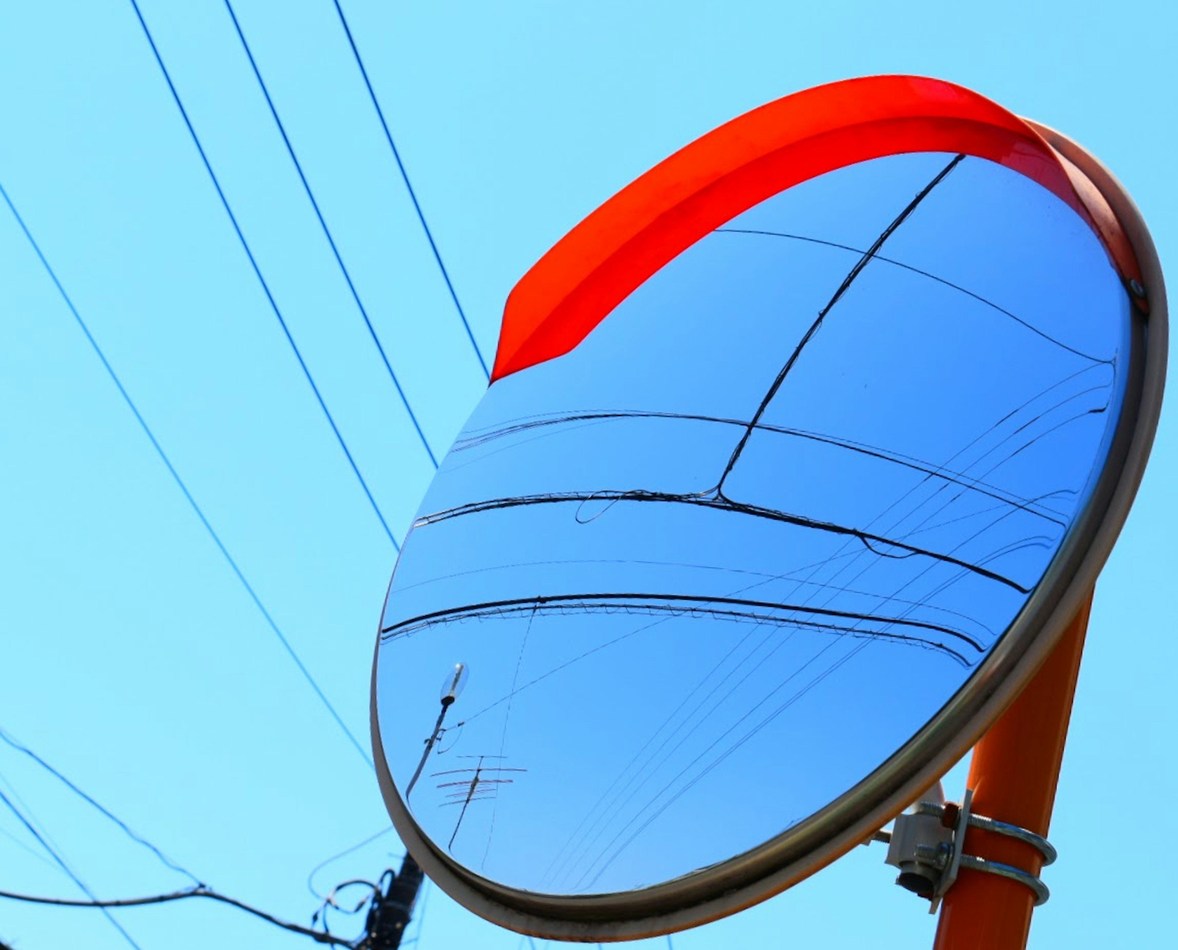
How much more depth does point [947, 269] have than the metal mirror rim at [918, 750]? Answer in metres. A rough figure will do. 0.3 metres
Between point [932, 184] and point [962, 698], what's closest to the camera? point [962, 698]
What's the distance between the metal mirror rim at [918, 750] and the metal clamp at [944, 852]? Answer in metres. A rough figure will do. 0.2 metres
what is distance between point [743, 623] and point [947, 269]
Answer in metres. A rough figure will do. 0.4 metres
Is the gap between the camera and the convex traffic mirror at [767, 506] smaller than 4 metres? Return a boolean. true
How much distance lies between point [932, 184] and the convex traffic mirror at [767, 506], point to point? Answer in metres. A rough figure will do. 0.4 metres
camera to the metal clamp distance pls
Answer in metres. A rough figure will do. 1.9 metres
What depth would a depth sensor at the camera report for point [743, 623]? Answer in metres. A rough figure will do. 1.9 metres
